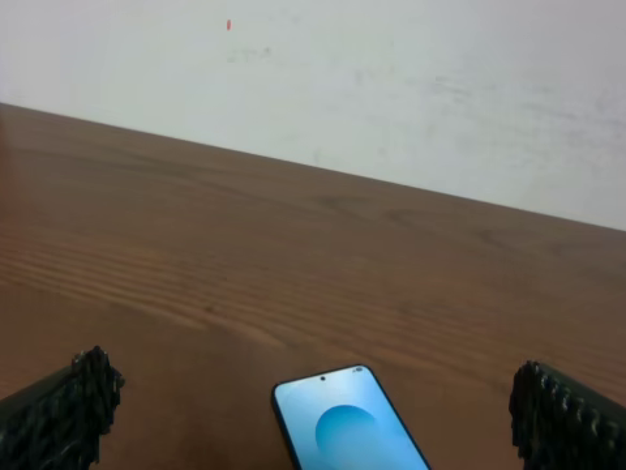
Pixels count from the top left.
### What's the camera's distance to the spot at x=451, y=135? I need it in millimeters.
About 568 mm from the camera.

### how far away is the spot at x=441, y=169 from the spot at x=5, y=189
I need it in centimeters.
About 52.5 cm.

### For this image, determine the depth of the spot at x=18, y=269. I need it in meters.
I'd say 0.341 m.

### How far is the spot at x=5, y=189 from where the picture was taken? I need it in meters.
I'd estimate 0.435 m.

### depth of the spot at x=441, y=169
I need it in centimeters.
Depth: 59.5 cm.

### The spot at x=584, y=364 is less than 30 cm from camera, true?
nope

